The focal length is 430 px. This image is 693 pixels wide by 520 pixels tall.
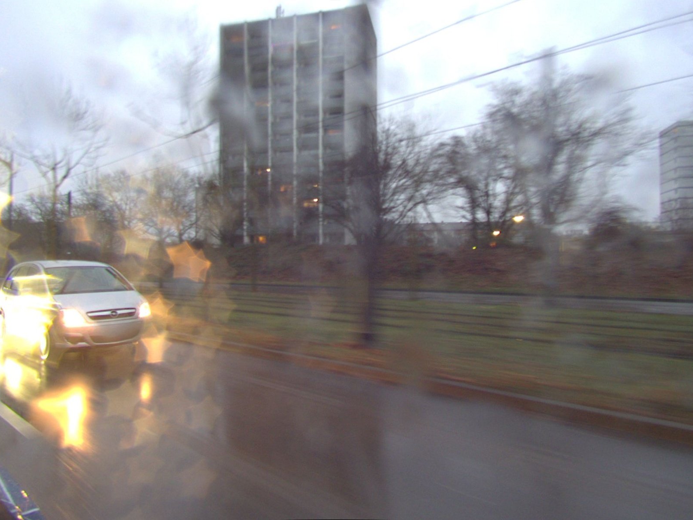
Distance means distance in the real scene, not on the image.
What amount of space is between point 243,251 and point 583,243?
1277 inches

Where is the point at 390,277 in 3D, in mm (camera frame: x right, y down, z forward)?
(2991, 1136, 29911)

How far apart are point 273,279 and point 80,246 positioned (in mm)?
51220

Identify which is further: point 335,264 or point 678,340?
point 335,264

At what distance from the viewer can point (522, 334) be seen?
25.9 feet

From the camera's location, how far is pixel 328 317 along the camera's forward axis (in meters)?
10.9

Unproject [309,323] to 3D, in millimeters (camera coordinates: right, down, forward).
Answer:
(-875, 1446, 10128)

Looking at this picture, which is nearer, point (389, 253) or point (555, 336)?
point (555, 336)

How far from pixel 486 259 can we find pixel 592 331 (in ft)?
64.6

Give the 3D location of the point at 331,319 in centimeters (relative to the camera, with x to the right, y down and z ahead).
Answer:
(-37, 143, 1066)

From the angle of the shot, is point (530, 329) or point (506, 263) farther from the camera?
point (506, 263)

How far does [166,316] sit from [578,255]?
22.6 metres

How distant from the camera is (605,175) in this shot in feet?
75.7

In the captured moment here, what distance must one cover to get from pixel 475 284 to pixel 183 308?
56.8 ft

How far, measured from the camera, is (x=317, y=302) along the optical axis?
53.3 feet

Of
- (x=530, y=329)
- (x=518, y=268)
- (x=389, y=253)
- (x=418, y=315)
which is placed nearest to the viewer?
(x=530, y=329)

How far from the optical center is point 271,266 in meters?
39.4

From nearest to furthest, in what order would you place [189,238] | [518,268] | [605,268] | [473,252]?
[605,268] → [518,268] → [473,252] → [189,238]

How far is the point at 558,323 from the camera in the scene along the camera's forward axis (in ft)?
32.0

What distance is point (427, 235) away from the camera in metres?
34.9

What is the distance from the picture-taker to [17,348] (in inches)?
305

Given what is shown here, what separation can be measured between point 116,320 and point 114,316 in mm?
118

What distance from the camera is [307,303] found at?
15.2 metres
